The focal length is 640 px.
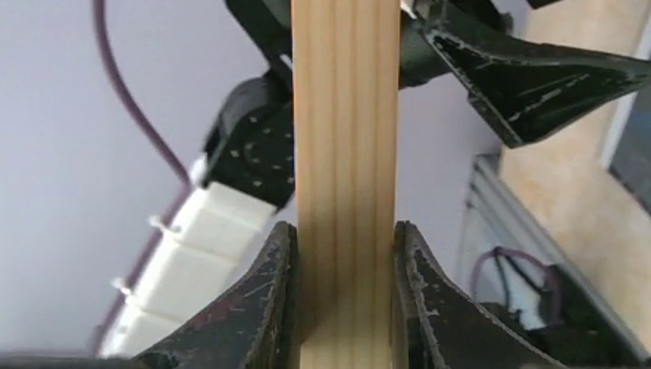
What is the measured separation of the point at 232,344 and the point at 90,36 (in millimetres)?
640

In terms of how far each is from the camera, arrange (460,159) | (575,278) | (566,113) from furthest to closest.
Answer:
(460,159) > (575,278) > (566,113)

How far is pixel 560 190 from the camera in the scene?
25.14 inches

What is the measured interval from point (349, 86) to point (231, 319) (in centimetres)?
4.7

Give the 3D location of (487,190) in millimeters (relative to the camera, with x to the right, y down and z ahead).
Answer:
(208, 7, 805)

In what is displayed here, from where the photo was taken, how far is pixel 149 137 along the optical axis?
28.09 inches

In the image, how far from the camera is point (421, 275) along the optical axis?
105mm

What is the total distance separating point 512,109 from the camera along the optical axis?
33.4cm

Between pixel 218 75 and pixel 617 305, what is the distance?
1.527 ft

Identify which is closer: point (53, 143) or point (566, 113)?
point (566, 113)

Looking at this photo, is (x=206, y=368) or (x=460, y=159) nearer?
(x=206, y=368)

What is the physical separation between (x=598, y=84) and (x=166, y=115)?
19.95 inches

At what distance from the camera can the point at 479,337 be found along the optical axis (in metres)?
0.08

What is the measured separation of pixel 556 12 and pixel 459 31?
0.37 m

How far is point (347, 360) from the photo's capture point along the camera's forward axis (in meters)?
0.13

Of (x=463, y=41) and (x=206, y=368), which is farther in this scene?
(x=463, y=41)

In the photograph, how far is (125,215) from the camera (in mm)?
768

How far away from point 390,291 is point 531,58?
219 millimetres

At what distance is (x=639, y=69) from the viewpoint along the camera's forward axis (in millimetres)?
306

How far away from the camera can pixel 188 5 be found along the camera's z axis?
655 millimetres

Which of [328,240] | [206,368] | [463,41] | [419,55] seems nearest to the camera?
[206,368]

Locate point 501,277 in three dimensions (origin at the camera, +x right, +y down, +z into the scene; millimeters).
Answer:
(215, 112, 768)

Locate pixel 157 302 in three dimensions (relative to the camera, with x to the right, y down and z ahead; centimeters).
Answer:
(-11.3, 7.9, 44.6)
